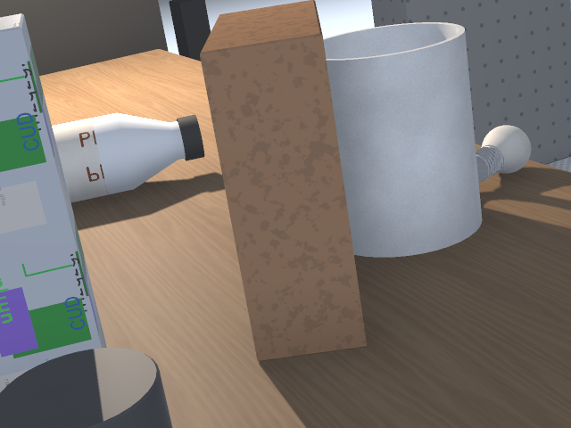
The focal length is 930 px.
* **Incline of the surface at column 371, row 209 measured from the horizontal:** 90°
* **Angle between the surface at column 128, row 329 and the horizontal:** 0°
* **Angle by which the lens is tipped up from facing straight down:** 70°
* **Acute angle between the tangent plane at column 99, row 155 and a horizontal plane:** 75°
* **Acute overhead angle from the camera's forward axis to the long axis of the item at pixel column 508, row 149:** 44°
